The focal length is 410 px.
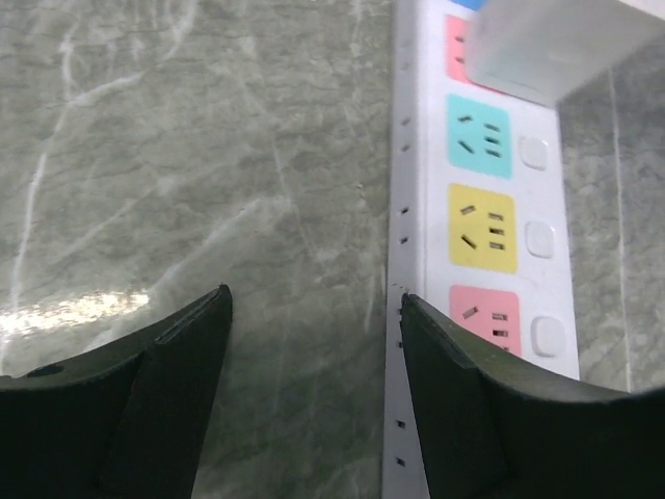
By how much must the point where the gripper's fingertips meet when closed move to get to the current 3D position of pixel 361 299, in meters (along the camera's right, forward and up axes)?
(0.019, 0.024, -0.003)

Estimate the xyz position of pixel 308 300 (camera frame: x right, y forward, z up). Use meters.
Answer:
(-0.009, 0.166, -0.020)

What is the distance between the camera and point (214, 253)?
0.515ft

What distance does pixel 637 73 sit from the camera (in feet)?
0.93

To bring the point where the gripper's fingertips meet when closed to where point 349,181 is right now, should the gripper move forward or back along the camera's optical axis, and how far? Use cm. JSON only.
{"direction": "forward", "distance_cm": 3.5}

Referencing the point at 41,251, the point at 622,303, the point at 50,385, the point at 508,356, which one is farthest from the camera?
the point at 622,303

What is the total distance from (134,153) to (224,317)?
0.237 ft

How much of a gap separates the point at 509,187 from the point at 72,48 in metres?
0.18

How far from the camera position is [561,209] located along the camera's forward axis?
0.596 ft

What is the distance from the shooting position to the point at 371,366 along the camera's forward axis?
0.17 metres

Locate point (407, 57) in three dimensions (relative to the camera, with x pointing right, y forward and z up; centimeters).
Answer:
(3.5, 18.4, 8.9)

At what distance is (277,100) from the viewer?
0.591ft

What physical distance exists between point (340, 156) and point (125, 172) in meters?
0.09

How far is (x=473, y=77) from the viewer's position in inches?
7.01

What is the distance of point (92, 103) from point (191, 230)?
0.06 m

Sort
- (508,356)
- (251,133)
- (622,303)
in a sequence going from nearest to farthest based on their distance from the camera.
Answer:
1. (508,356)
2. (251,133)
3. (622,303)

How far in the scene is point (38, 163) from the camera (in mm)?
142

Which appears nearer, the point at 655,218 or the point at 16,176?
the point at 16,176

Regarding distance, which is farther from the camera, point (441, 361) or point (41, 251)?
point (41, 251)

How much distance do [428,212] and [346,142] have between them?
0.180ft

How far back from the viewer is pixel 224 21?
179mm

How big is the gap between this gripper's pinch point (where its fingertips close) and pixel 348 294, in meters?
0.03

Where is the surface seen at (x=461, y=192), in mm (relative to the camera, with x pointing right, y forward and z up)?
(53, 165, 24)

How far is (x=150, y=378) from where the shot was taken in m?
0.09

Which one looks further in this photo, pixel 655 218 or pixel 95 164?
pixel 655 218

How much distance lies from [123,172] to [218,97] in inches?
1.99

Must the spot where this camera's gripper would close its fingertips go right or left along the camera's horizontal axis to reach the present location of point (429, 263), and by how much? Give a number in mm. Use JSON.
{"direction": "right", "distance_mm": 43}
